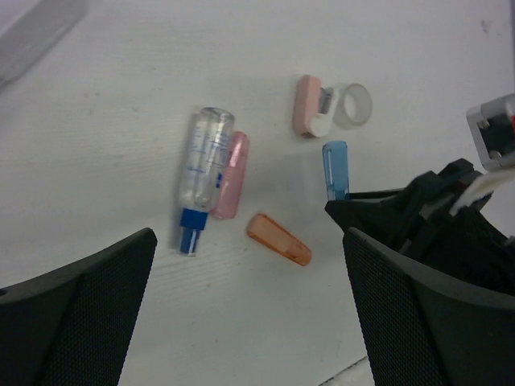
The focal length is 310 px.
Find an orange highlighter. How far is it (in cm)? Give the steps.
Position in the image: (263, 229)
Endpoints: (274, 250), (286, 231)
Span in the image = √((286 - 274)² + (250 - 231)²) = 22 px
Actual span ≈ 2.3 cm
Distance = focal length × actual span / span in the image = 310 × 2.3 / 22 = 32.4 cm
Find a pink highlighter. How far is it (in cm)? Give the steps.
Position in the image: (226, 209)
Endpoints: (222, 218), (244, 134)
Span in the image = √((244 - 222)² + (218 - 134)²) = 87 px
Actual span ≈ 8.4 cm
Distance = focal length × actual span / span in the image = 310 × 8.4 / 87 = 29.9 cm
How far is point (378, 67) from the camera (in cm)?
41.0
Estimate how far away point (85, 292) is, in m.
0.091
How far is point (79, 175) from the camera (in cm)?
24.7
